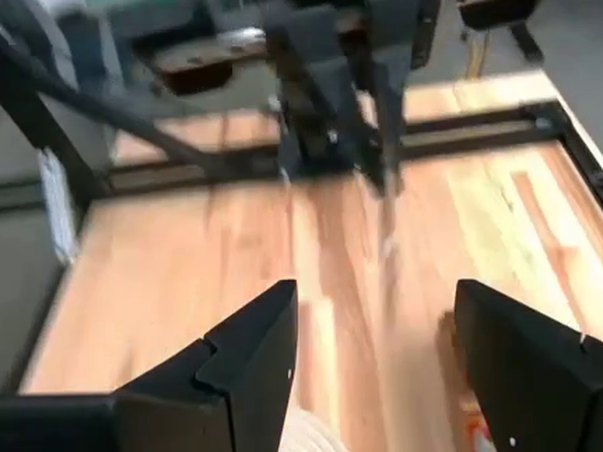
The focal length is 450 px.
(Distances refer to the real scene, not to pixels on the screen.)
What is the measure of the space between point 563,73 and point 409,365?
87.84 inches

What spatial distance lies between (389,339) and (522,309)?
17.10 inches

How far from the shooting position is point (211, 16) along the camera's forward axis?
0.636 ft

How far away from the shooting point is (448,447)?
41.7cm

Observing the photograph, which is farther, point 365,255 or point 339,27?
point 365,255

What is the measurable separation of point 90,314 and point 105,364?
8.1 cm

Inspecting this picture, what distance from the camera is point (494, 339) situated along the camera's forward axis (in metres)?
0.08

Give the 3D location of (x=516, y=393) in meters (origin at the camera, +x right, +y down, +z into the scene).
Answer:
(0.037, 0.029, 0.074)

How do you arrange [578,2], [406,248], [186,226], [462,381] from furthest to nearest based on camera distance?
[578,2]
[186,226]
[406,248]
[462,381]

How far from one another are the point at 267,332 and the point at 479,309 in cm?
4.2

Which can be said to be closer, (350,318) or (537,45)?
(350,318)

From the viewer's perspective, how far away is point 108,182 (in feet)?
2.40

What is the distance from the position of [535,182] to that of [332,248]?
0.30m

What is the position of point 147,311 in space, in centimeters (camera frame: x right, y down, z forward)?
(-19.0, 10.6, 58.4)

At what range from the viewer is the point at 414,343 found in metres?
0.49

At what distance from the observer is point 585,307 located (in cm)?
47.6

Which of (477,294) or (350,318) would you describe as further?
(350,318)

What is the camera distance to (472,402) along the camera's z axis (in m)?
0.44

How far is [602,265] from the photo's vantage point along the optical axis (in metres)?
0.50

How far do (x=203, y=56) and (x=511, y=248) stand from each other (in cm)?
46.9

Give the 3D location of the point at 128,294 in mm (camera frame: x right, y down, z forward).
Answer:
(-222, 88, 606)

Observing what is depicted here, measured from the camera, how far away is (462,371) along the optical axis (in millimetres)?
458

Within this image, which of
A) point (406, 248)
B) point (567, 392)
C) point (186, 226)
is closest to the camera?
point (567, 392)
